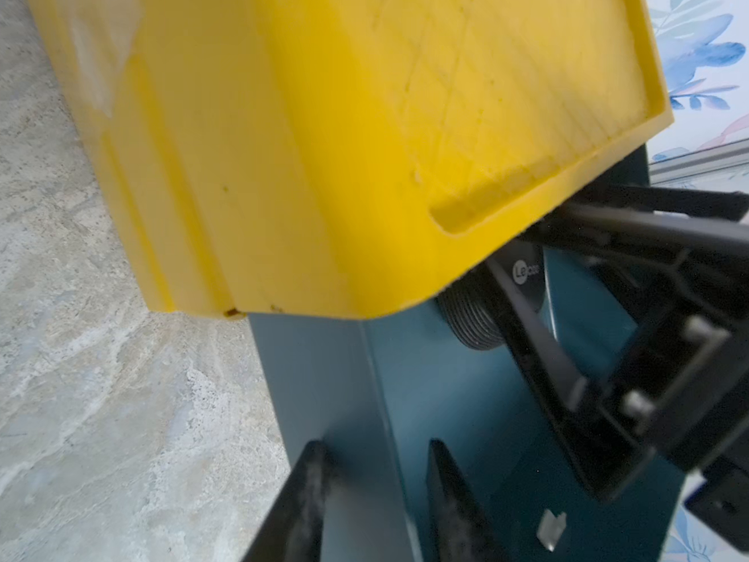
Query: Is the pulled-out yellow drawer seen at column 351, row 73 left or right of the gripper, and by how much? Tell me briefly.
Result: Something like 0.4cm left.
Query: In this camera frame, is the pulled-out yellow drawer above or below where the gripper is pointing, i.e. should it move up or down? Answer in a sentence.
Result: The gripper should go up.
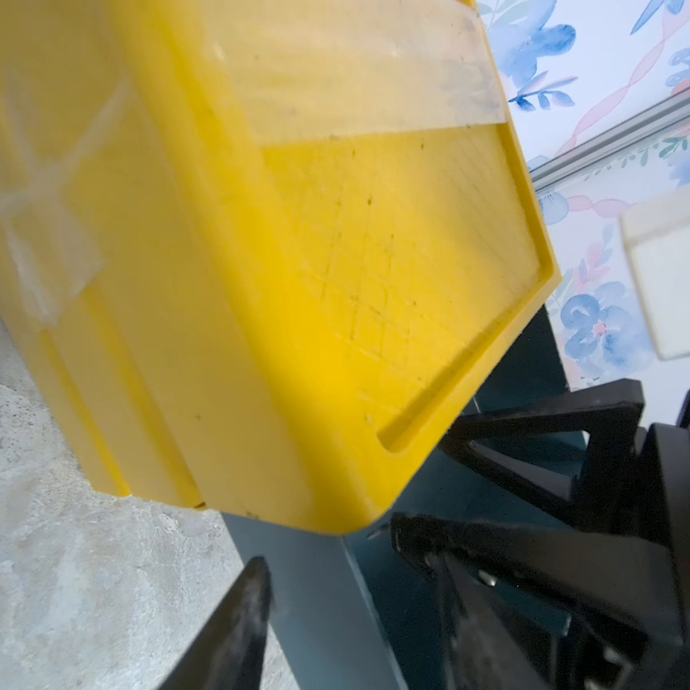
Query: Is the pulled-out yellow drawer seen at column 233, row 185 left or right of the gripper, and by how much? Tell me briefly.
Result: Something like 2.1cm left.
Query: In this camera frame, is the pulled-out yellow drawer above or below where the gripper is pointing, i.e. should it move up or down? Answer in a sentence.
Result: The gripper should go up.
